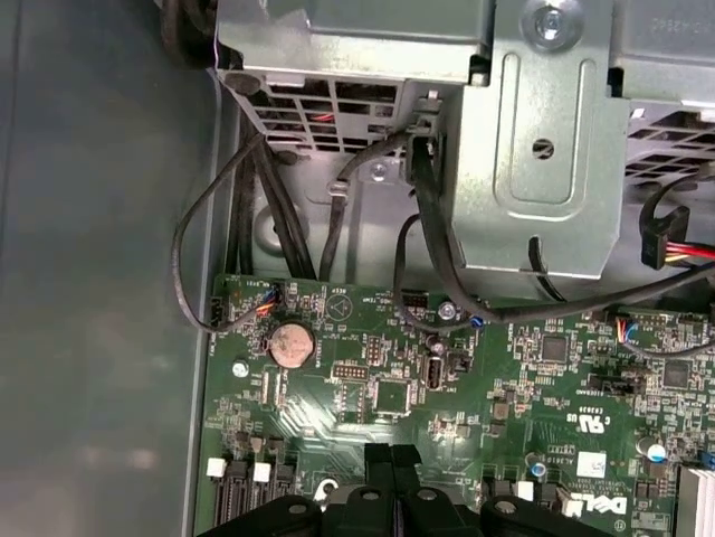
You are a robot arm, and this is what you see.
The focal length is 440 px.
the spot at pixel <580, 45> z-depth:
12.6 cm
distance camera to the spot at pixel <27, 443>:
10.0 cm
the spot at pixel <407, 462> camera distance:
13.2 cm
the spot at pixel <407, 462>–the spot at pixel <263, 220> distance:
13.9 cm
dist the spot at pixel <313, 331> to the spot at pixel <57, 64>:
13.9 cm
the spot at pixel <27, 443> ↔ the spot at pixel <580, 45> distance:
17.6 cm
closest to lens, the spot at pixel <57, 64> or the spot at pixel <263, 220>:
The spot at pixel <57, 64>
